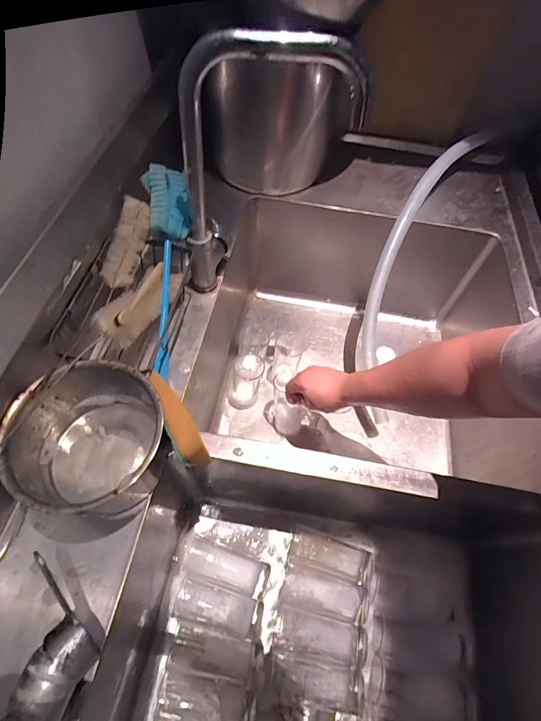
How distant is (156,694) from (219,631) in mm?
121

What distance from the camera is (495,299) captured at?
0.88 m

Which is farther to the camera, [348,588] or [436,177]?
[436,177]

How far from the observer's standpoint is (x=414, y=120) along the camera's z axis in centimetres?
70.8

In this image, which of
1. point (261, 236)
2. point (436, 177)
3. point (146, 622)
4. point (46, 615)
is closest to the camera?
point (46, 615)

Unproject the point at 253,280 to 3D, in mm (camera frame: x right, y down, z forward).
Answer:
(-50, -231, 1057)

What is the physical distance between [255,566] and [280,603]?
0.242 feet

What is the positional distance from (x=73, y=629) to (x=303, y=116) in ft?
3.10

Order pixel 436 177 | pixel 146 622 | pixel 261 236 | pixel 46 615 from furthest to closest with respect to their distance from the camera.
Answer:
1. pixel 261 236
2. pixel 436 177
3. pixel 146 622
4. pixel 46 615

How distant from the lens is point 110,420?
0.50 m

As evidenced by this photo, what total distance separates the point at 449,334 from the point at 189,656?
885 mm

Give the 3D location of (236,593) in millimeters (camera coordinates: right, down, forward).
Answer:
(-57, 383, 605)

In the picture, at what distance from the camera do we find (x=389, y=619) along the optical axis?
0.61m

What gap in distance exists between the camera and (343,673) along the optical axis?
571 millimetres

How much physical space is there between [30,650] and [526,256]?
91.6cm

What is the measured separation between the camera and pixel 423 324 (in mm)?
962

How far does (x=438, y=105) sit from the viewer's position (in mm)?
655

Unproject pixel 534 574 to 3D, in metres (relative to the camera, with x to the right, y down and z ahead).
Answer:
(0.356, 0.290, 0.497)

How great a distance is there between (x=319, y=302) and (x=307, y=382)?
1.362 ft

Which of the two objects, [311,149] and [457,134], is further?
[311,149]

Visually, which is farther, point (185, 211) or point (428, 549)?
point (428, 549)

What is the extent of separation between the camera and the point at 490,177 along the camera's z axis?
82.8 cm

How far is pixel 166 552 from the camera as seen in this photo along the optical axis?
25.65 inches
